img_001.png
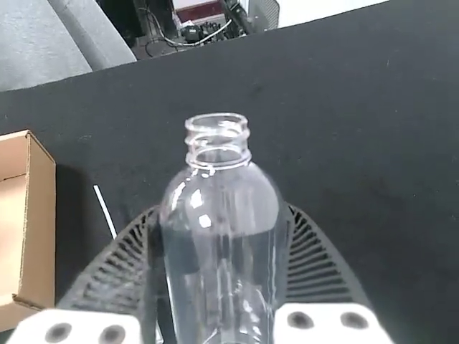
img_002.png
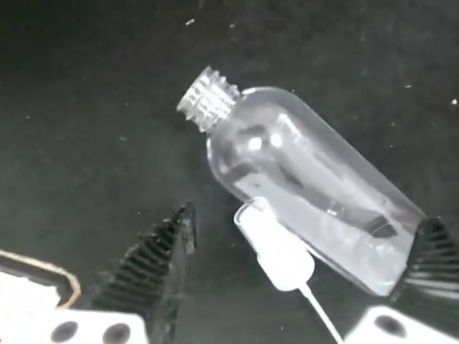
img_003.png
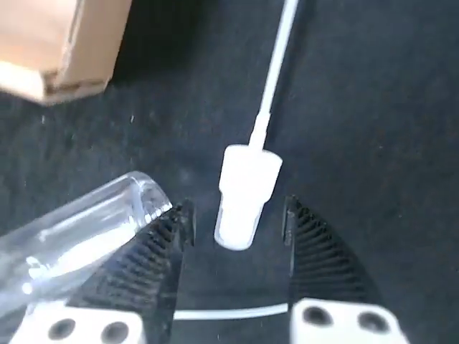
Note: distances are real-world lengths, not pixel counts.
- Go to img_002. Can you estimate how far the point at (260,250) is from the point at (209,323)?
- approx. 70 mm
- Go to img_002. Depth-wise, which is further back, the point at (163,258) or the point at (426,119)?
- the point at (426,119)
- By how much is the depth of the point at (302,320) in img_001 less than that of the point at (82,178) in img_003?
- 72 mm
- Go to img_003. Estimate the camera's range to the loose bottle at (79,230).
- approx. 153 mm
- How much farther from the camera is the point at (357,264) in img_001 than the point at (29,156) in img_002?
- 95 mm
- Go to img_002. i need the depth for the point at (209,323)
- approx. 196 mm
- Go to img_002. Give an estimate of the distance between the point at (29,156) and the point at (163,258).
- approx. 95 mm
